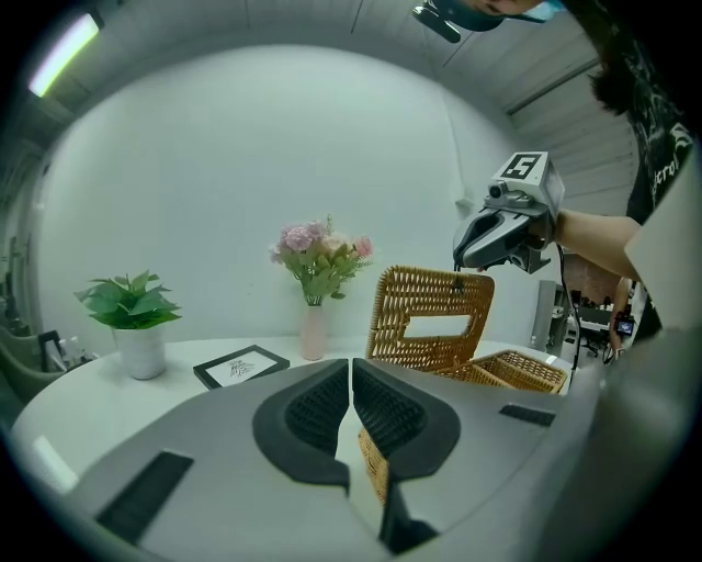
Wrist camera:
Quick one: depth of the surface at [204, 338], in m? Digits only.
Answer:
0.419
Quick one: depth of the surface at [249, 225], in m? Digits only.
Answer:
0.447
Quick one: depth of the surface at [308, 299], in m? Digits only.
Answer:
0.370
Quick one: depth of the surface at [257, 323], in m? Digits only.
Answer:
0.464
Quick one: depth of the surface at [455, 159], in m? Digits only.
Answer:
0.628
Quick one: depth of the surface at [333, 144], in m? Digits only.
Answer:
0.495
